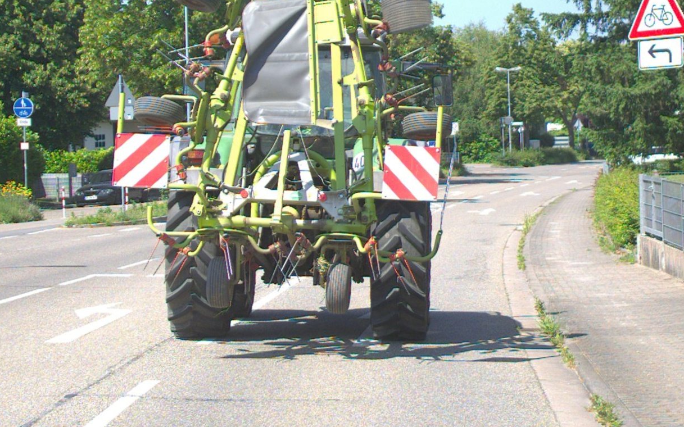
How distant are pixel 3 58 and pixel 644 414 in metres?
64.6

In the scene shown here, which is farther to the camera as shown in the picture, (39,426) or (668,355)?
(668,355)

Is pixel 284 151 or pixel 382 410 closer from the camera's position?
pixel 382 410

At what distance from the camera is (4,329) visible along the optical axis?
18.4 metres

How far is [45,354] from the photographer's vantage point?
1598cm

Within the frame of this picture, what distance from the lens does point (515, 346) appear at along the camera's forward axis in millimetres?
16732

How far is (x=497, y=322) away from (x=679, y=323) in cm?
193

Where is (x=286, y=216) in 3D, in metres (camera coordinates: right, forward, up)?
(-0.42, 14.54, -0.02)

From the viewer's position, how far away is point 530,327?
61.9 feet

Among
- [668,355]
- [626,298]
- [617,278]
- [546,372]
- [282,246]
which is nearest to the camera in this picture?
[546,372]

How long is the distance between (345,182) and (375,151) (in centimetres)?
94

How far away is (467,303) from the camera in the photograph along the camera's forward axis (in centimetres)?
2186

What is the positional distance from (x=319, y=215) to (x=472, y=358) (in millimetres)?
1963

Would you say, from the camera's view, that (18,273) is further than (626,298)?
Yes

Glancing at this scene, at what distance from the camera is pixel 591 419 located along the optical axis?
12.0 metres

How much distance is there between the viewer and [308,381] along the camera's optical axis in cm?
1407

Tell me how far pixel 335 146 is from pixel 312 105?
7.74 ft

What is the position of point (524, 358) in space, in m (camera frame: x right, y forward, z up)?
(1.49, 15.75, -1.18)

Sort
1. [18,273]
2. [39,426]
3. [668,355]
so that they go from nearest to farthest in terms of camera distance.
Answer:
[39,426] < [668,355] < [18,273]

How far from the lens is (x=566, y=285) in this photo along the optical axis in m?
24.6

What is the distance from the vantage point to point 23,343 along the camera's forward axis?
55.7 ft

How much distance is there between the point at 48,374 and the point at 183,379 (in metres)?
1.15

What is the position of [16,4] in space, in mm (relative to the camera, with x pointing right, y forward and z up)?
(-12696, 74897, 8100)
